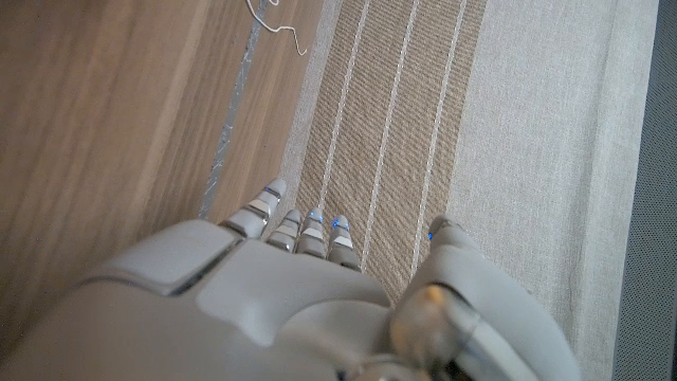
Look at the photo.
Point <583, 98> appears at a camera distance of 54.1 cm.
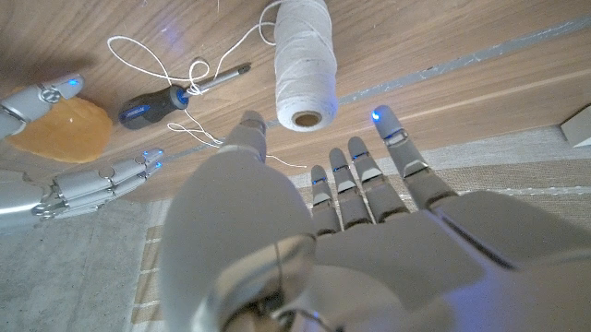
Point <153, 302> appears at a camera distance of 73.1 cm.
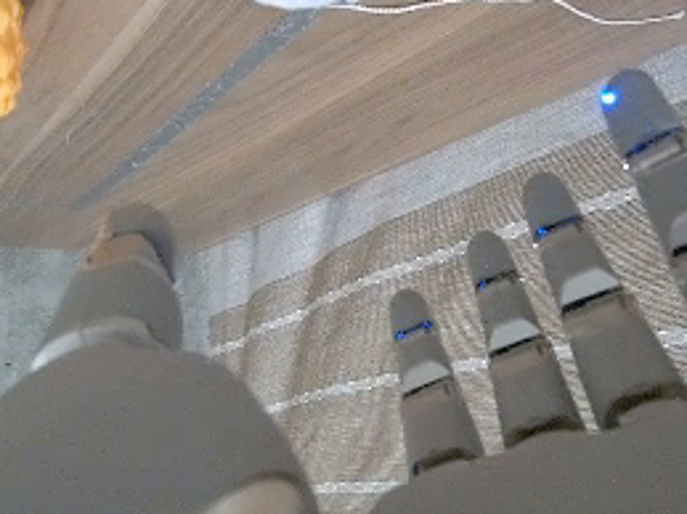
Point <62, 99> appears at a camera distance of 43.2 cm.
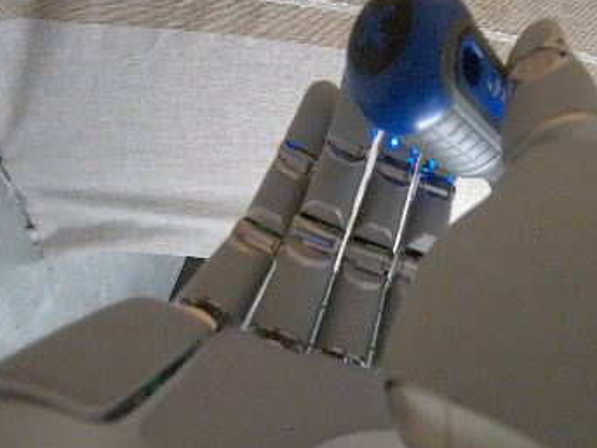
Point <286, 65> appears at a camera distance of 63.5 cm.
